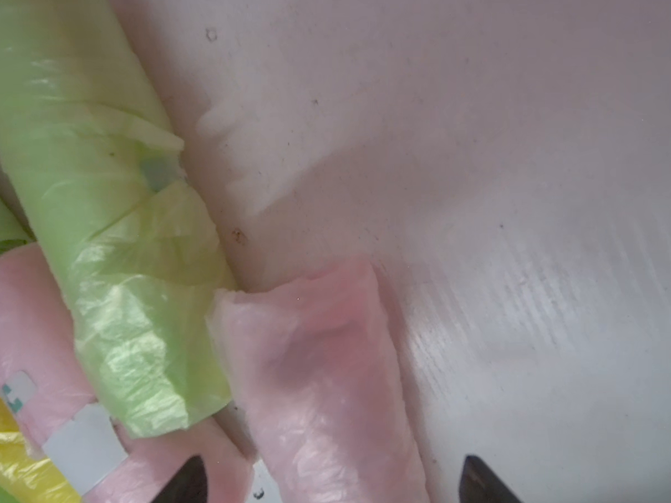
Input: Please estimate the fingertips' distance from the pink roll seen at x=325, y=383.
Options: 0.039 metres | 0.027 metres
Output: 0.027 metres
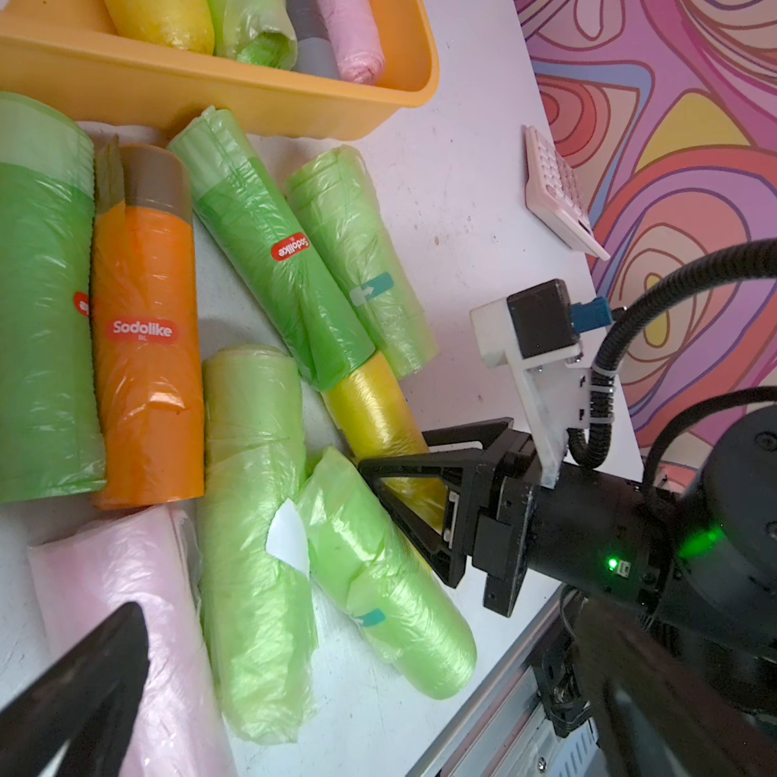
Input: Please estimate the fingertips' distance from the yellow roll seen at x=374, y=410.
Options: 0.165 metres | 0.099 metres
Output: 0.165 metres
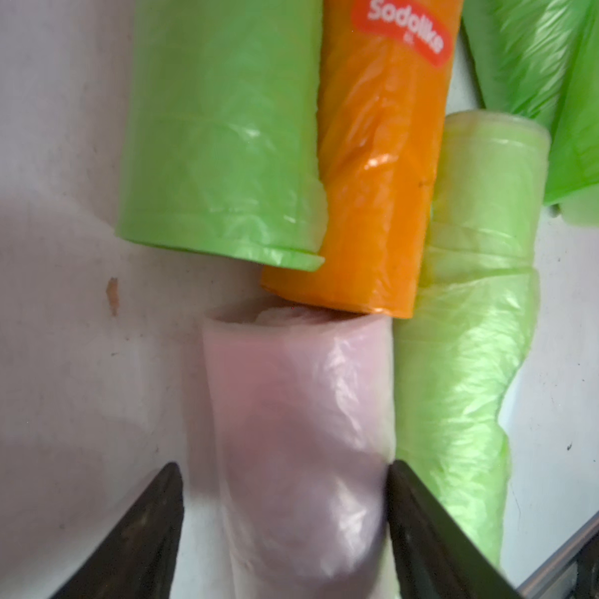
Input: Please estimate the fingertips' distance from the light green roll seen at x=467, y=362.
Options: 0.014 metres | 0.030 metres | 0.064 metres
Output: 0.064 metres
